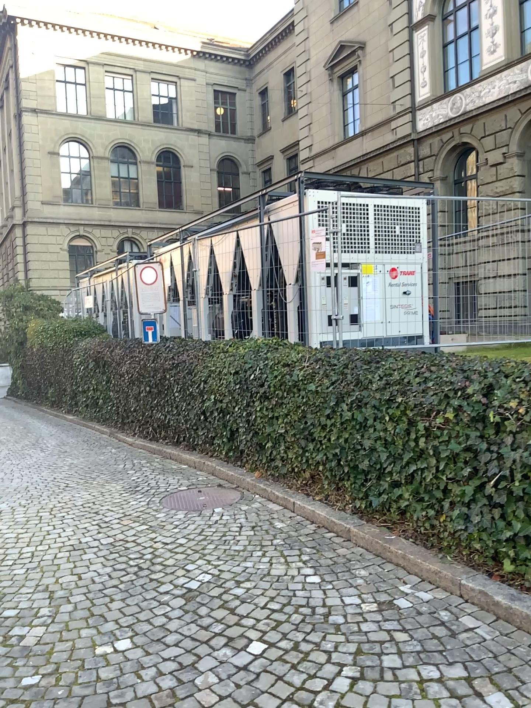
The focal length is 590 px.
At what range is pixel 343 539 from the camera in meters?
3.99

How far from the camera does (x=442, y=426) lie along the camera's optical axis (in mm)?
3693

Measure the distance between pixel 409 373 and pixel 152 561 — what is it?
214 centimetres

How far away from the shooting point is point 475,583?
3.17 m

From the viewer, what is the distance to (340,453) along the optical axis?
4.56 m

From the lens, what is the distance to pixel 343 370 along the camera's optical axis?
15.4ft

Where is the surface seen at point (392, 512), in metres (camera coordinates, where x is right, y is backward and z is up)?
(0.87, -4.00, -1.13)

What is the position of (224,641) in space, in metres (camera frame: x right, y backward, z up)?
(-0.20, -2.88, -1.45)

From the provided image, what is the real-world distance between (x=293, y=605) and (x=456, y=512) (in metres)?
1.12

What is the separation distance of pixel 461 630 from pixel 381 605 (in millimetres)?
427

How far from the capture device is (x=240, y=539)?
411 centimetres

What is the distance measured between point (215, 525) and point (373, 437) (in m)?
1.35

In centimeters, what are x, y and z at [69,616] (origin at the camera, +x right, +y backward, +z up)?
(-106, -318, -146)

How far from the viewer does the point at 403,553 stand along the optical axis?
3592 millimetres

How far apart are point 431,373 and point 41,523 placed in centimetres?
319

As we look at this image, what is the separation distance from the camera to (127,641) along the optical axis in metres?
2.92

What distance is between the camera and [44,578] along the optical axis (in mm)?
3660
